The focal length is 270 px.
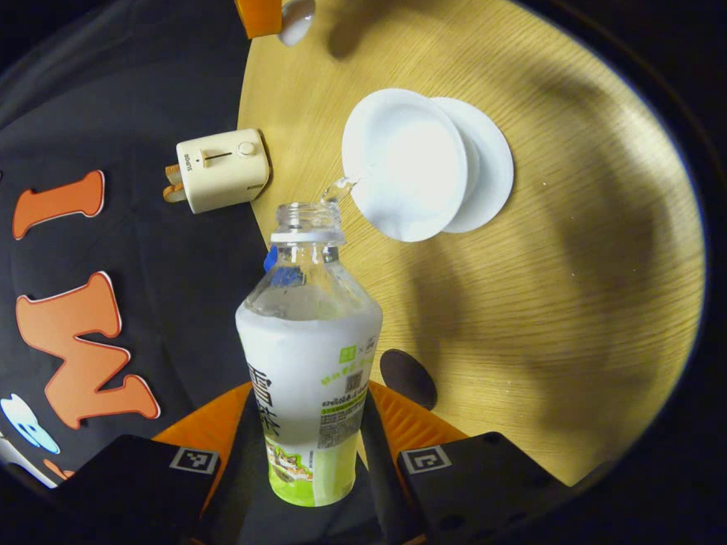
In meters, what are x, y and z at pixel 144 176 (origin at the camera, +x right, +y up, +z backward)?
(-0.507, 0.273, -0.431)

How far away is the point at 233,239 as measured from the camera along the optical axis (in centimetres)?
54.6

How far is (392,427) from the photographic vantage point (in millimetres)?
94

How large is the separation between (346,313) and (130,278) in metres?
0.556

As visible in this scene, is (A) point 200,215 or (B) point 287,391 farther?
(A) point 200,215

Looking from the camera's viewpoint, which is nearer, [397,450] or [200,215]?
[397,450]

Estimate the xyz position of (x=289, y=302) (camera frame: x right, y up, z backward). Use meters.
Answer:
(-0.026, -0.012, -0.091)

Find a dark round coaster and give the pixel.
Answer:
[408,378]

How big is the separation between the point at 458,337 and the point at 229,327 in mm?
456

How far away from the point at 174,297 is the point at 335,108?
0.486 m

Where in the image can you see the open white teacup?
(404, 164)

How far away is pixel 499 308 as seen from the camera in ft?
0.617

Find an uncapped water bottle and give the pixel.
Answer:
[308, 360]

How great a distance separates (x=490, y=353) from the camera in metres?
0.204

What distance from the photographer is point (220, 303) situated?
19.40 inches

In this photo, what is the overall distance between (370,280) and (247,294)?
334 mm

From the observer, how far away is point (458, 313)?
0.736 feet

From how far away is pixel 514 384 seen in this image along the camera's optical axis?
0.185 metres

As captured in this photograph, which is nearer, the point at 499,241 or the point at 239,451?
the point at 239,451

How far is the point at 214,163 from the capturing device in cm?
34.4
